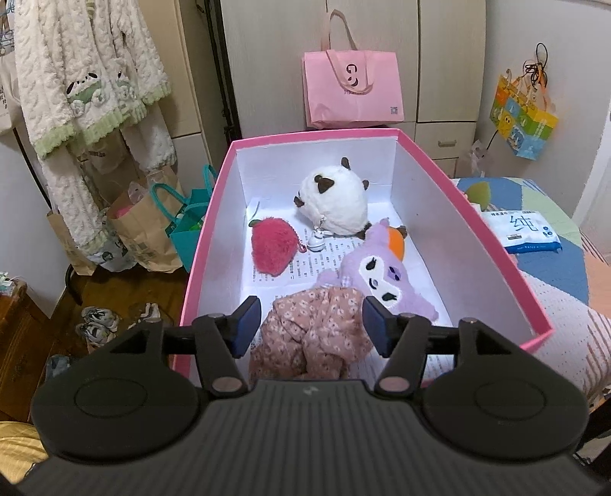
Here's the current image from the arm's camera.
(1) In this picture, how far from the camera is the spot at (212, 360)? (Unit: millimeters) No need to be exact.
Solution: 71mm
(2) How far does the spot at (327, 292) lie from the point of view of this shot? (Unit: millimeters) No need to be exact.
Solution: 213mm
(3) ok so the spot at (261, 223) and the spot at (441, 218), which one is further away from the camera in this shot
Solution: The spot at (261, 223)
(4) i need the depth for the spot at (147, 166)
(Unit: millimeters) No need to be exact.
Solution: 962mm
(5) At what distance from the camera does the spot at (245, 93) appear? (Unit: millimeters) No need to be exact.
Solution: 876mm
